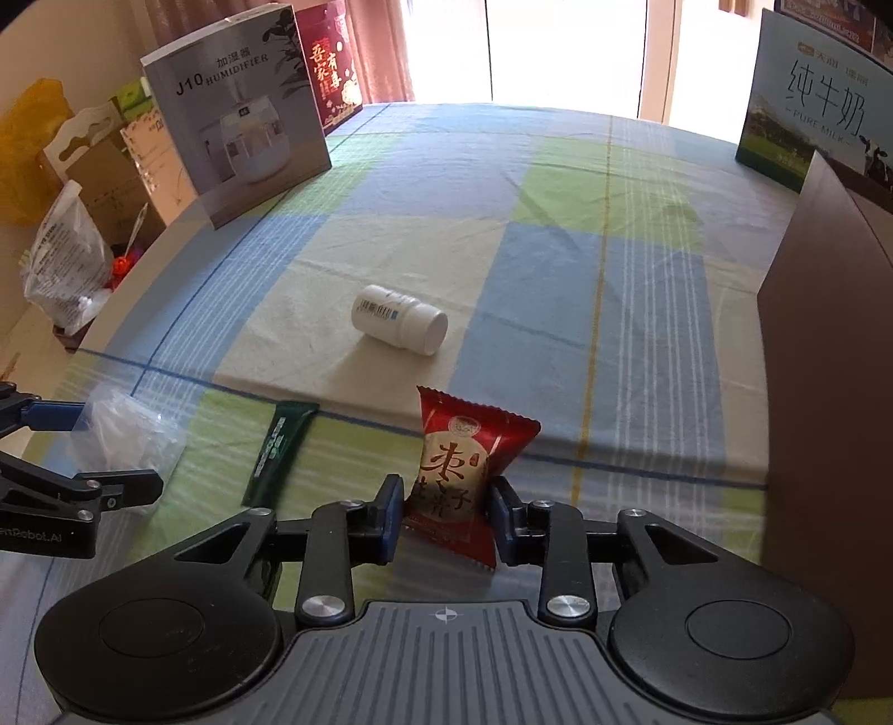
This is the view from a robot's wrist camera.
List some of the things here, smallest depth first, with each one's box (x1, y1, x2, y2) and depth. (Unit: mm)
white plastic bottle: [352, 285, 448, 356]; 204 mm
humidifier box: [142, 3, 331, 228]; 248 mm
red gift box: [296, 0, 362, 134]; 340 mm

